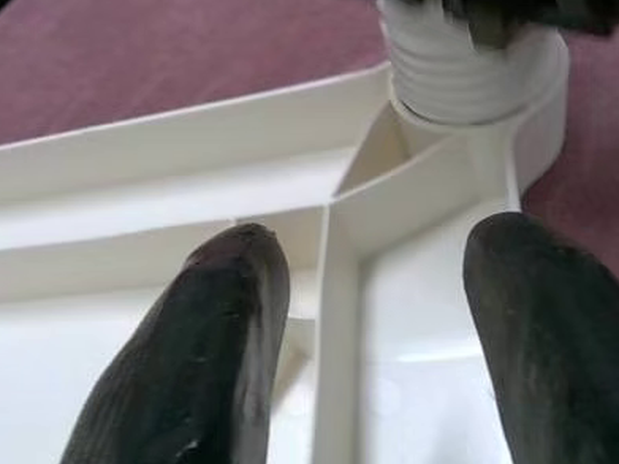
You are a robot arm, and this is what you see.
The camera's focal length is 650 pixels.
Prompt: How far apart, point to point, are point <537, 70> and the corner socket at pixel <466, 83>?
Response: The distance is about 2.5 cm.

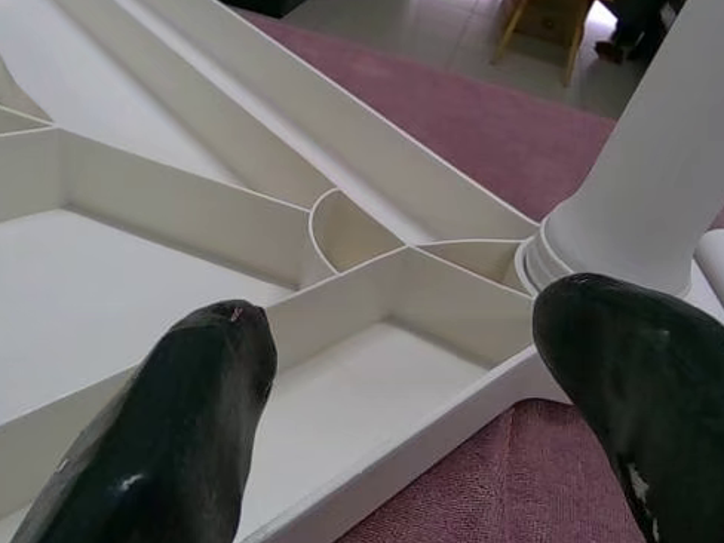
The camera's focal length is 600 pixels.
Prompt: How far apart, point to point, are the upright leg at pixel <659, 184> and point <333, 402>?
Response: The distance is about 11.8 cm.

